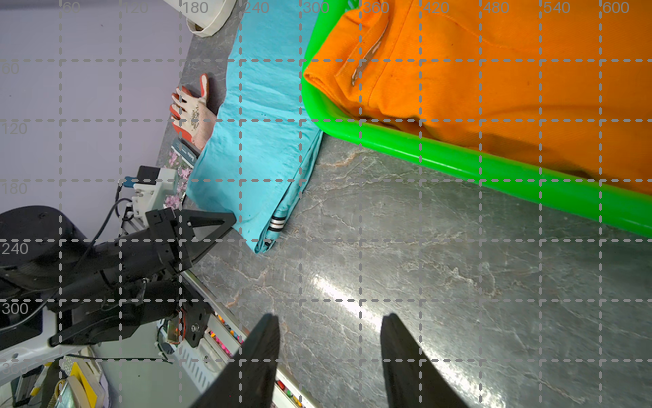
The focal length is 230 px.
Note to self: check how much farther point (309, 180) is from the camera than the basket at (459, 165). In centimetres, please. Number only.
16.4
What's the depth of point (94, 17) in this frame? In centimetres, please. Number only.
44.9
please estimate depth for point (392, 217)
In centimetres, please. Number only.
25.1
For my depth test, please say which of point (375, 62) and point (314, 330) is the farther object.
point (314, 330)
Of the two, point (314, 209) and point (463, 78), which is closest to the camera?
point (463, 78)
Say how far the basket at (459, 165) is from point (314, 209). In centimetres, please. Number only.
18.6
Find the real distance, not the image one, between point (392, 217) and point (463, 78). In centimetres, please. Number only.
13.4
